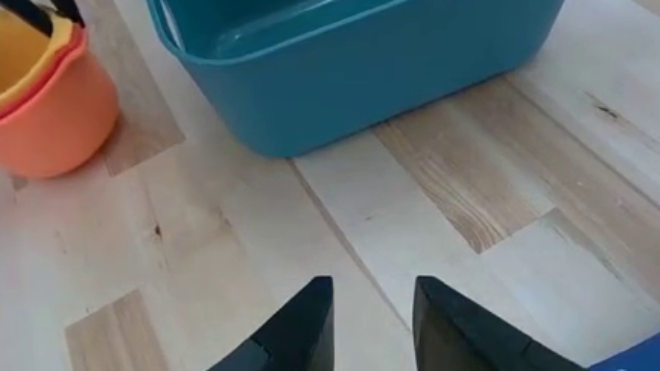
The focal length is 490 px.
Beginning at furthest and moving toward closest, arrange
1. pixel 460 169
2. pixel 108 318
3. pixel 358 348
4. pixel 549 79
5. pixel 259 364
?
pixel 549 79, pixel 460 169, pixel 108 318, pixel 358 348, pixel 259 364

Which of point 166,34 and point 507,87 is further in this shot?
point 507,87

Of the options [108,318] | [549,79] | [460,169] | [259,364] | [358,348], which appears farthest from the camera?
[549,79]

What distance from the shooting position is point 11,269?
0.244m

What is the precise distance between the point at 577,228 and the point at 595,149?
4.6 centimetres

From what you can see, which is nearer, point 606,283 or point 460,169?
point 606,283

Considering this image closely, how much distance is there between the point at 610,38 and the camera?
27.7 cm

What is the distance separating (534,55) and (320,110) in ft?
0.436

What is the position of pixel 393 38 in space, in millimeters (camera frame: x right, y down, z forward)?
(26, -60, 206)

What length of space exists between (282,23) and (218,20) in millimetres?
40

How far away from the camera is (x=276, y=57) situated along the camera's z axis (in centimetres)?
18.9

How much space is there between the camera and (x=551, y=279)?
0.202 m

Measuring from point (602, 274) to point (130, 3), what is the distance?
0.351 metres

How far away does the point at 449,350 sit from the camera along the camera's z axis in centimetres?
7.9

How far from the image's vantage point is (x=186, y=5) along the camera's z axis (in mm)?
277

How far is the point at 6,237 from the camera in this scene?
0.840 feet

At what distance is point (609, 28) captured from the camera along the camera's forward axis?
0.926 ft

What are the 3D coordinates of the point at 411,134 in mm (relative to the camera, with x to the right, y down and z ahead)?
(42, -26, 258)

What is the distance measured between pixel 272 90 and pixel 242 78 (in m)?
0.015

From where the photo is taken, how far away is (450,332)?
7.8 centimetres

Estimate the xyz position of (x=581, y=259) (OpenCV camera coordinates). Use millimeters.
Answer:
(105, 31, 205)

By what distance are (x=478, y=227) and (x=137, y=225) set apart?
16.5cm

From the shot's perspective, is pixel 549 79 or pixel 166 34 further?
pixel 549 79
